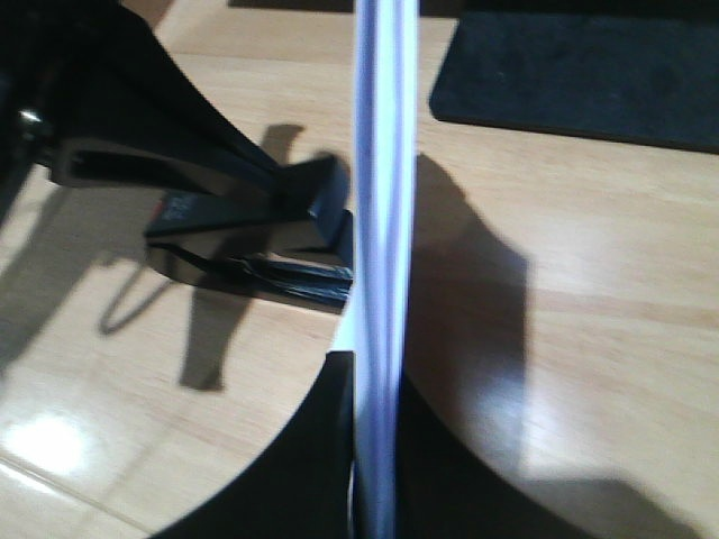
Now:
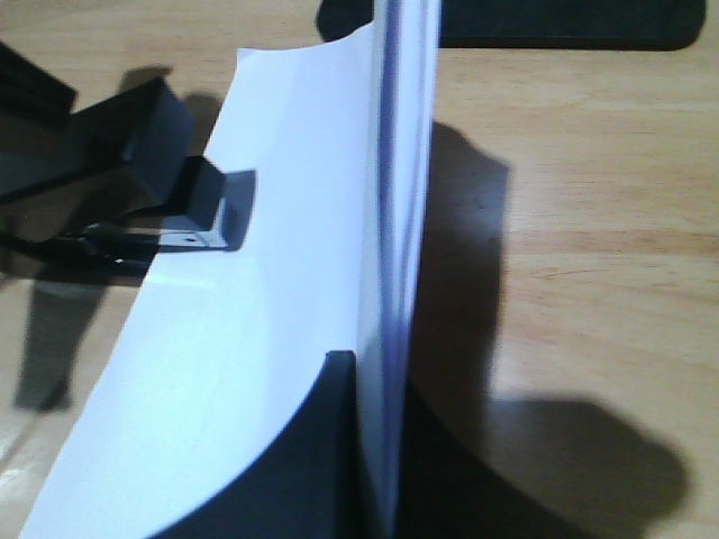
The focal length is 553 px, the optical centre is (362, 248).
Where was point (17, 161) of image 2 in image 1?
[221, 205]
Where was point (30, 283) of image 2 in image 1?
[191, 289]
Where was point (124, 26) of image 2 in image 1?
[266, 87]
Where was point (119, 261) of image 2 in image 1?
[267, 280]
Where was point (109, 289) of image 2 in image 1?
[256, 301]
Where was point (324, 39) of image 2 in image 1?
[433, 116]
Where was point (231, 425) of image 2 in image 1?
hidden
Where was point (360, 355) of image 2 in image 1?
moved
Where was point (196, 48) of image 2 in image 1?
[326, 111]
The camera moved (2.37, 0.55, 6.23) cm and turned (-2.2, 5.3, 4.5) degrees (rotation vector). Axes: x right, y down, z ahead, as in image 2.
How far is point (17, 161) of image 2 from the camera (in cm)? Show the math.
In image 1: (221, 205)
Lens distortion: small
Corrected for the turn = (221, 205) rotated by (2.2, -5.3, -4.5) degrees = (161, 196)
Parallax in x = 161 - 17 = 144 px
Pixels from centre = 161 - 362 = -201 px
Depth = (focal length × move right - pixels from centre × move ahead) / parallax = (553 × 2.37 - (-201) × 6.23) / 144 = (1310.61 - (-1252.23)) / 144 = 2562.84 / 144 = 17.8 cm
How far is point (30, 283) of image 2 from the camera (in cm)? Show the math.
In image 1: (191, 289)
Lens distortion: small
Corrected for the turn = (191, 289) rotated by (2.2, -5.3, -4.5) degrees = (137, 284)
Parallax in x = 137 - 30 = 107 px
Pixels from centre = 137 - 362 = -225 px
Depth = (focal length × move right - pixels from centre × move ahead) / parallax = (553 × 2.37 - (-225) × 6.23) / 107 = (1310.61 - (-1401.75)) / 107 = 2712.36 / 107 = 25.3 cm
